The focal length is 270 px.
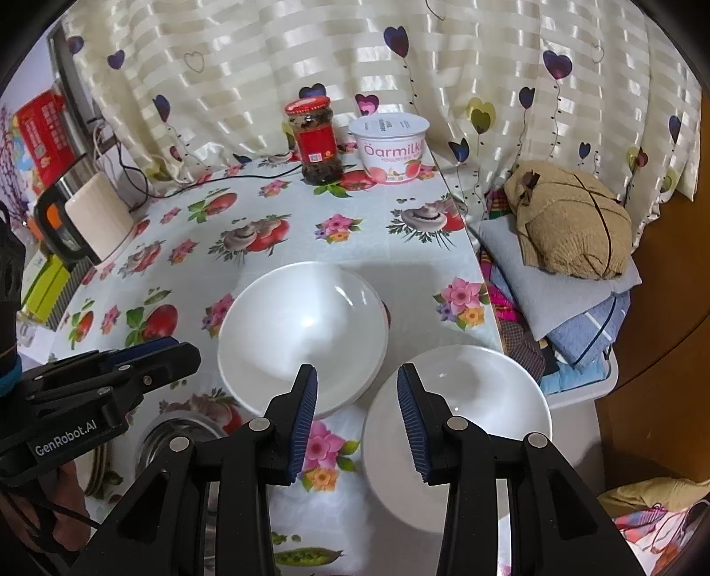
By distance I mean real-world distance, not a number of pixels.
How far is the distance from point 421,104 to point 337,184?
21.4cm

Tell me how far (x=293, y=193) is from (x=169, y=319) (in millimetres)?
258

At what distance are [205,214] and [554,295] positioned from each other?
63.6 cm

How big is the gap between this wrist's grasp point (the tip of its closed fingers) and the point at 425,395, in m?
0.044

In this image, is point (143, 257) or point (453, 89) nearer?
point (453, 89)

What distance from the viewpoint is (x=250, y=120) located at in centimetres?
41.2

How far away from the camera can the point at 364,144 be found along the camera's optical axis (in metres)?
0.329

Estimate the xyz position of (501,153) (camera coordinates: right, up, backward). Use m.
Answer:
(0.290, 0.292, -0.423)

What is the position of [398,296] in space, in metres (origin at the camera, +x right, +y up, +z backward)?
(0.041, 0.004, -0.255)

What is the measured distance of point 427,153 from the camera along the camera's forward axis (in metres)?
0.409

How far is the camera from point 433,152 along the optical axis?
43.4cm

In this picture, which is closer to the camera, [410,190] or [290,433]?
[290,433]

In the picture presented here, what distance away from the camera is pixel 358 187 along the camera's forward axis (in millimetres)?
378

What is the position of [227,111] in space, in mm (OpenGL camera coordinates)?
(-237, 355, -377)

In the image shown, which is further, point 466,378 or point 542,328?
point 542,328

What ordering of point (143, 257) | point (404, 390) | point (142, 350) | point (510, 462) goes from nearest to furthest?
1. point (510, 462)
2. point (404, 390)
3. point (142, 350)
4. point (143, 257)

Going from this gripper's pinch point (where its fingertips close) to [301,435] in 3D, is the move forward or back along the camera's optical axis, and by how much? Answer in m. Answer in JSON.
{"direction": "back", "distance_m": 0.049}

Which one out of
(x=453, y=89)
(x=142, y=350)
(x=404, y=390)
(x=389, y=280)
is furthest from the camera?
(x=453, y=89)

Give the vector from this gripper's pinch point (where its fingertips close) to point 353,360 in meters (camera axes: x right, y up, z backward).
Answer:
(-0.002, -0.001, -0.038)

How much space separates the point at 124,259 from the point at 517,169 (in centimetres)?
81.4

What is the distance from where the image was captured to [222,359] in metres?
0.159

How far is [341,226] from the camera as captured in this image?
0.327m

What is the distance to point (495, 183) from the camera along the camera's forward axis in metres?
0.495

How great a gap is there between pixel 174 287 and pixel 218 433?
0.781ft

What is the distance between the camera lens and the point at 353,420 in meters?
0.195

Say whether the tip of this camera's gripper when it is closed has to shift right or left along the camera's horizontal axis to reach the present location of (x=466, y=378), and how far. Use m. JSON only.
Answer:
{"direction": "right", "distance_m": 0.067}

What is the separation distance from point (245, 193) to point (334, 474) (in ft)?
1.451
